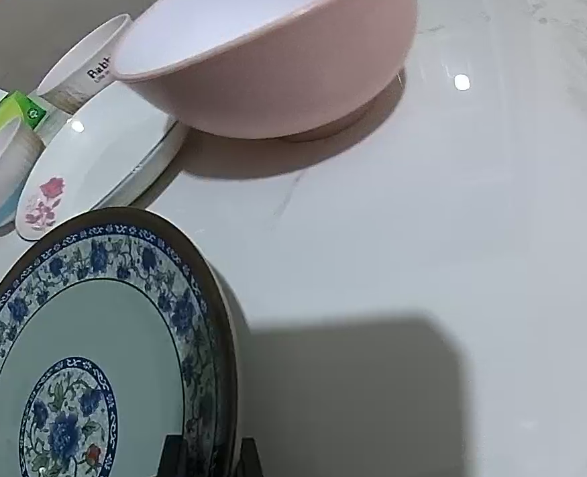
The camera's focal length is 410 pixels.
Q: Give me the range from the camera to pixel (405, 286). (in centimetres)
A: 14 centimetres
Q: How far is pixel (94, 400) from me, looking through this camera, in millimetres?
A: 142 millimetres
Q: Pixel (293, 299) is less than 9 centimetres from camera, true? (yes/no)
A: no
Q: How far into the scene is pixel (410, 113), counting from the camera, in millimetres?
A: 194 millimetres
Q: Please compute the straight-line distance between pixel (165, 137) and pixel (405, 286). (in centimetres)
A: 15 centimetres
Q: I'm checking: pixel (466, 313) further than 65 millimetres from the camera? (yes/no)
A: yes
